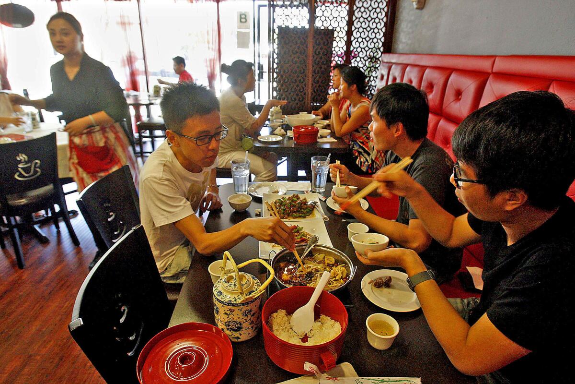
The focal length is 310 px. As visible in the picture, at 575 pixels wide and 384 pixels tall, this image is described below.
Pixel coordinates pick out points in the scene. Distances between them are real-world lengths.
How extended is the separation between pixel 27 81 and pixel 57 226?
19.5 ft

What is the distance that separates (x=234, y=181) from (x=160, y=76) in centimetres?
678

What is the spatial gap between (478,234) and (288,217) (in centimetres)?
86

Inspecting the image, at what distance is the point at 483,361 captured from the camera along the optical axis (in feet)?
2.62

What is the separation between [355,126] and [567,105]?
1.93 meters

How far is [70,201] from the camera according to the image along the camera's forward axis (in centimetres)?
404

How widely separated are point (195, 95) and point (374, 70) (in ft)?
13.9

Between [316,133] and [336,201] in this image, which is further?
[316,133]

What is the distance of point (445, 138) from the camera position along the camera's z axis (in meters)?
2.78

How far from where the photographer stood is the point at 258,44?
5.49m

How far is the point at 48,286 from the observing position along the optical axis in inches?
101

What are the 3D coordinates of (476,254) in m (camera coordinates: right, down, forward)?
(1.21, 0.40, 2.01)

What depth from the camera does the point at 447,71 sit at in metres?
2.85

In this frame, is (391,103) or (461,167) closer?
(461,167)

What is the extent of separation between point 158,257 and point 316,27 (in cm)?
440

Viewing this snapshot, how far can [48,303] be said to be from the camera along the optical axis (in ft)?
7.88

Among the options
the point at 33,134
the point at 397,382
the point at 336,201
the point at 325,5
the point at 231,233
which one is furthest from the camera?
the point at 325,5

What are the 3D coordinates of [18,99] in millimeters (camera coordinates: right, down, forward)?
(-2549, -878, 2973)

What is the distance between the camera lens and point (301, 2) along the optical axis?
4660 mm

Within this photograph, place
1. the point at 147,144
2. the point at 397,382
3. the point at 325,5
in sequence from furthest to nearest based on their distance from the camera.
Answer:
the point at 147,144 > the point at 325,5 > the point at 397,382

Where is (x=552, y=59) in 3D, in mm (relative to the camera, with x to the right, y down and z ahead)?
(1519, -760, 1801)

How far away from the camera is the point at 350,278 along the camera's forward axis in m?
1.04

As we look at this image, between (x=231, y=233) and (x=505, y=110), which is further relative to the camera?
(x=231, y=233)
